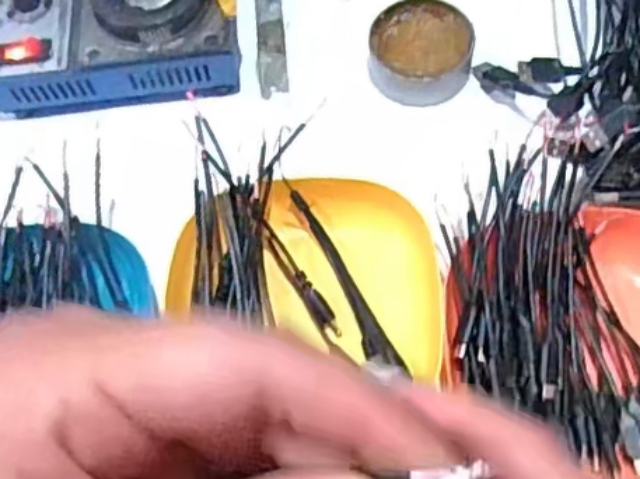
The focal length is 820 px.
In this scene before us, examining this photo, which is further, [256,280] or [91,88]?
[91,88]

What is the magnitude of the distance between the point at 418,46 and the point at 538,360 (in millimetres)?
202

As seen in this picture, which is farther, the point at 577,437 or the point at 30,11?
the point at 30,11

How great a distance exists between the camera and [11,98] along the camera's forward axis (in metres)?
0.489

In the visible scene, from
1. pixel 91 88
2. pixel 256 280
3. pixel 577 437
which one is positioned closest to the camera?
pixel 577 437

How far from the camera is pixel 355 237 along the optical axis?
44.6cm

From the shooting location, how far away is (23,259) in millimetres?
442

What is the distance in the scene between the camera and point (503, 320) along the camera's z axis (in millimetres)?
404

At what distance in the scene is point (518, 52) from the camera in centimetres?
49.6

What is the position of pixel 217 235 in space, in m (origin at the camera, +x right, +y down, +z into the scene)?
(-0.054, -0.002, 0.439)

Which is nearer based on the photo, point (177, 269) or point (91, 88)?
point (177, 269)

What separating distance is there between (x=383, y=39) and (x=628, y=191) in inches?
6.63

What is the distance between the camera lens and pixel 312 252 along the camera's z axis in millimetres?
450

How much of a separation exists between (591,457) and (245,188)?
0.217 metres

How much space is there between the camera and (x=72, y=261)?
0.442 meters

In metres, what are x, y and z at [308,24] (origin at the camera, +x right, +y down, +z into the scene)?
(-0.007, -0.140, 0.524)

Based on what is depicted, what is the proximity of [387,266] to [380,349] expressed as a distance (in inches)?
1.74

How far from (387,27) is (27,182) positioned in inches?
8.88

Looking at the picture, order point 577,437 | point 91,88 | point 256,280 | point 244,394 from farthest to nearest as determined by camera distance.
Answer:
1. point 91,88
2. point 256,280
3. point 577,437
4. point 244,394

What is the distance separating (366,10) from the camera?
52.4 centimetres

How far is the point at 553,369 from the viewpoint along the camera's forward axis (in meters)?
0.403

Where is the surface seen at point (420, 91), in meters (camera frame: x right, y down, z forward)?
(0.061, -0.089, 0.486)

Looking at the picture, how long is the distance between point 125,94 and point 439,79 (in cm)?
18.7
